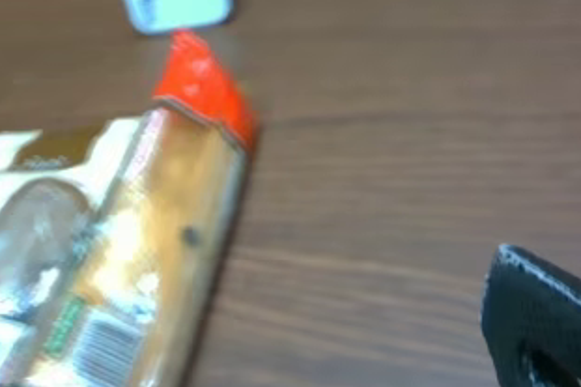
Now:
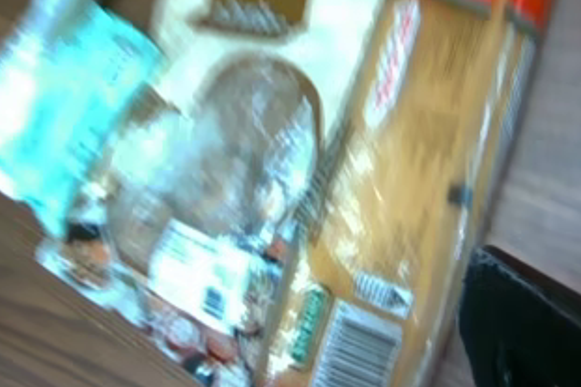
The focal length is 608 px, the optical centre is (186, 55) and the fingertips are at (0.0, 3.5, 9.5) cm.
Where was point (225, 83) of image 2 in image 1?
[18, 199]
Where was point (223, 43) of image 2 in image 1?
[22, 177]
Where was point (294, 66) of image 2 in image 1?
[75, 184]
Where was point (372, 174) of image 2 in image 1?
[128, 215]
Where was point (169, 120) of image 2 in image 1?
out of view
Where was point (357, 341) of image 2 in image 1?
[107, 338]
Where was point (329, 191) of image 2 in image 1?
[93, 233]
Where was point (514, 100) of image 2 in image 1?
[230, 187]
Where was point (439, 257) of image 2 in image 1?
[174, 279]
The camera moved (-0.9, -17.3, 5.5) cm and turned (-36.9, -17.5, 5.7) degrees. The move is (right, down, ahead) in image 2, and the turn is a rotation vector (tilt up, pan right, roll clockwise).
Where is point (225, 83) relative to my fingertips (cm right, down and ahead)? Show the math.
Match in image 1: (18, 199)
Lens distortion: small
Corrected for the turn = (18, 199) rotated by (36.9, 17.5, -5.7) degrees = (205, -204)
Parallax in y = -204 - 83 = -287 px
Pixels from centre = -204 - 55 = -259 px
Depth = (focal length * move down - pixels from centre * move ahead) / parallax = (608 * (-17.3) - (-259) * 5.5) / (-287) = (-10518.4 - (-1424.5)) / (-287) = -9093.9 / (-287) = 31.7 cm
Right of the camera = (x - centre x) * depth / focal length = (225 - 186) * 31.7 / 608 = 2.0 cm
Down from the camera = (y - centre y) * depth / focal length = (83 - 55) * 31.7 / 608 = 1.5 cm
Offset = (right, down, depth) - fingertips = (2.0, 1.5, 31.7) - (0.0, 3.5, 9.5) = (2.0, -2.0, 22.2) cm
Between the fingers? no
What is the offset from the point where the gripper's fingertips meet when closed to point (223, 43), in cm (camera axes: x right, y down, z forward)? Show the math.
Match in image 1: (22, 177)
Lens distortion: small
Corrected for the turn = (22, 177) rotated by (36.9, 17.5, -5.7) degrees = (205, -228)
Parallax in y = -228 - 43 = -271 px
Pixels from centre = -228 - 55 = -283 px
Depth = (focal length * move down - pixels from centre * move ahead) / parallax = (608 * (-17.3) - (-283) * 5.5) / (-271) = (-10518.4 - (-1556.5)) / (-271) = -8961.9 / (-271) = 33.1 cm
Right of the camera = (x - centre x) * depth / focal length = (223 - 186) * 33.1 / 608 = 2.0 cm
Down from the camera = (y - centre y) * depth / focal length = (43 - 55) * 33.1 / 608 = -0.7 cm
Offset = (right, down, depth) - fingertips = (2.0, -0.7, 33.1) - (0.0, 3.5, 9.5) = (2.0, -4.2, 23.6) cm
Between the fingers? no
